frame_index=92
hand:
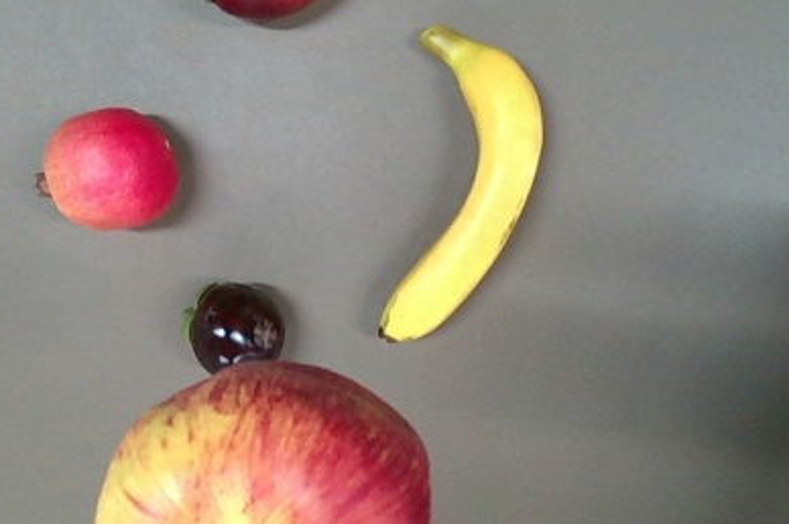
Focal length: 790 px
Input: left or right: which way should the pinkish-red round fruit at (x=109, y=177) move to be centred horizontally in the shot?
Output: right
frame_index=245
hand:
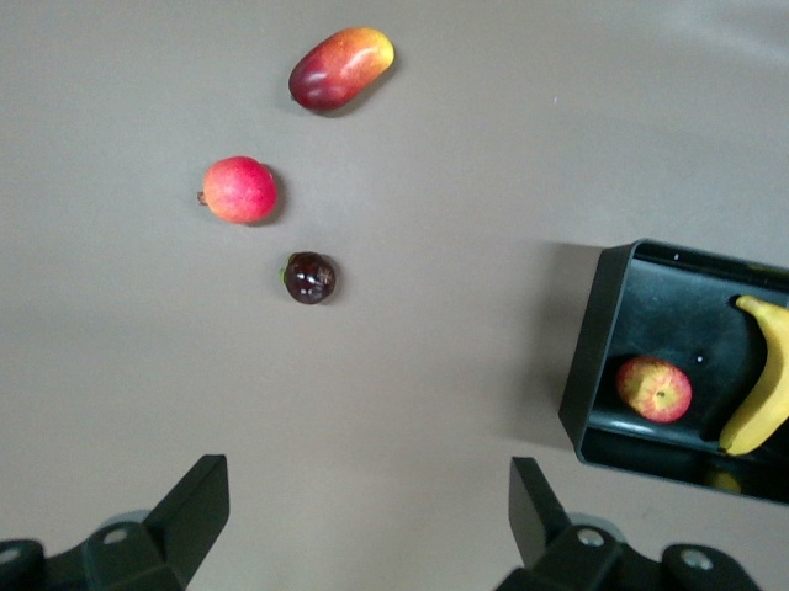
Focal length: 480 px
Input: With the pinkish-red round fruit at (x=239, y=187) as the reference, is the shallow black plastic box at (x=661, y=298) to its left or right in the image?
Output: right
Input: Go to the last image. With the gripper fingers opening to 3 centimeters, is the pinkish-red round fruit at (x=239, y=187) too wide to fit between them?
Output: Yes
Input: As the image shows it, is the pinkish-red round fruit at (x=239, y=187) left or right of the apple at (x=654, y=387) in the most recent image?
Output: left
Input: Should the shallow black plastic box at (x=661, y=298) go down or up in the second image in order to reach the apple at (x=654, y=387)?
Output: down
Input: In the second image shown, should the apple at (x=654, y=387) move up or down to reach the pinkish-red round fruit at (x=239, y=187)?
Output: up
